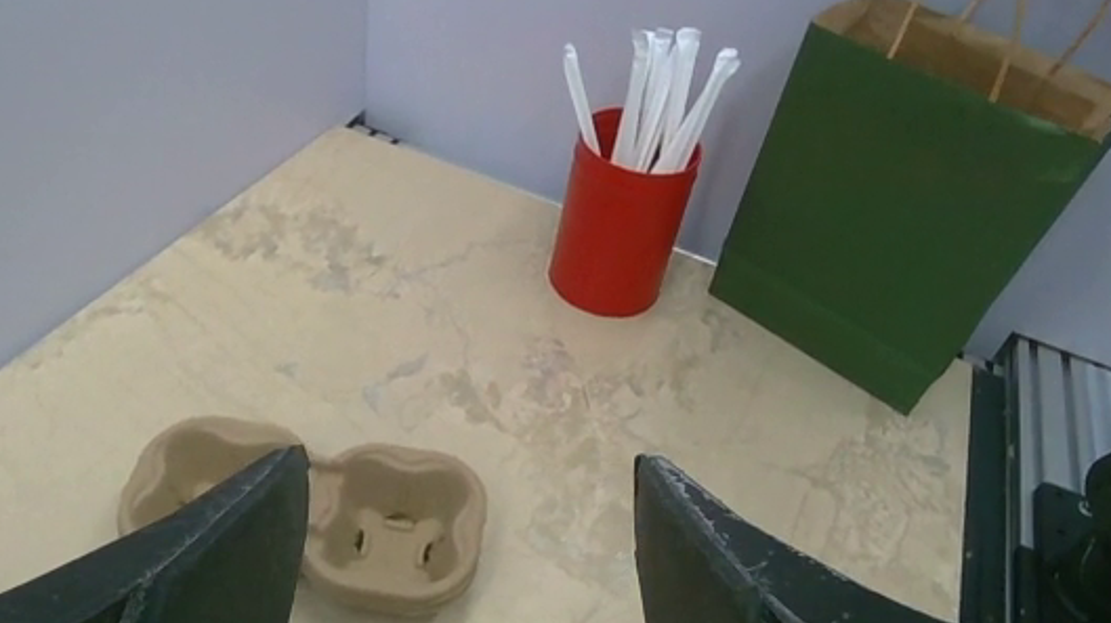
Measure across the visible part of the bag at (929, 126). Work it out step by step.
Real size ≈ 21.5 cm
Edges: (807, 36), (1055, 219)
Size in pixels = sqrt((1055 - 807)^2 + (219 - 36)^2) = 308 px
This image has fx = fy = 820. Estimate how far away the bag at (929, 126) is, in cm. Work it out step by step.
Distance = focal length * real size / size in pixels = 820 * 21.5 / 308 = 57.2 cm
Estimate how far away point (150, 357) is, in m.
0.64
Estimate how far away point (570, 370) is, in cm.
68.9
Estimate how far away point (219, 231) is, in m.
0.76
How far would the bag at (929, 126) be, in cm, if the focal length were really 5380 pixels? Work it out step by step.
Distance = focal length * real size / size in pixels = 5380 * 21.5 / 308 = 375.6 cm
